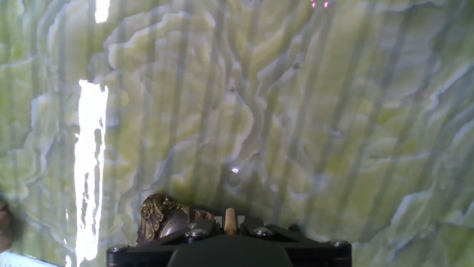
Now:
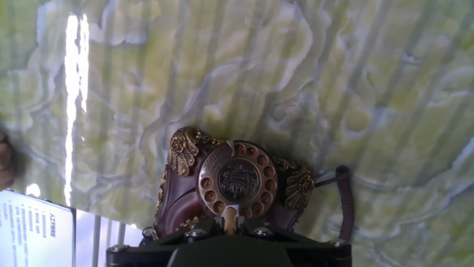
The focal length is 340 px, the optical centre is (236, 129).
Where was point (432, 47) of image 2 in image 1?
[353, 123]
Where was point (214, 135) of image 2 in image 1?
[181, 199]
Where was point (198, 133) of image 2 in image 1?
[165, 199]
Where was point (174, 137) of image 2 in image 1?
[144, 204]
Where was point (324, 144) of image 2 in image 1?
[276, 206]
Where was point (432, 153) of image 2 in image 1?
[371, 212]
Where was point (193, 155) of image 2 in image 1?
[158, 221]
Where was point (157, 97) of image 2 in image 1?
[130, 168]
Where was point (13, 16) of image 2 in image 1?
[12, 107]
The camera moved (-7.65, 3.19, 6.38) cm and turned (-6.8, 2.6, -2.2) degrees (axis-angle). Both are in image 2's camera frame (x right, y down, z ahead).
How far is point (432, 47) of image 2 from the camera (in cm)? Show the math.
Same point in image 1: (353, 123)
Lens distortion: small
Without the rotation = (353, 123) rotated by (6.8, -2.6, 2.2) degrees = (338, 87)
Parallax in x = 338 - 432 = -94 px
Pixels from centre = 338 - 236 = 102 px
Depth = (focal length · move right - pixels from centre · move ahead) / parallax = (340 · (-7.65) - 102 · 6.38) / (-94) = (-2601 - 650.76) / (-94) = -3251.76 / (-94) = 34.6 cm
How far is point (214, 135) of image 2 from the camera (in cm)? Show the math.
Same point in image 1: (181, 199)
Lens distortion: small
Without the rotation = (181, 199) rotated by (6.8, -2.6, 2.2) degrees = (164, 156)
Parallax in x = 164 - 214 = -50 px
Pixels from centre = 164 - 236 = -72 px
Depth = (focal length · move right - pixels from centre · move ahead) / parallax = (340 · (-7.65) - (-72) · 6.38) / (-50) = (-2601 - (-459.36)) / (-50) = -2141.64 / (-50) = 42.8 cm
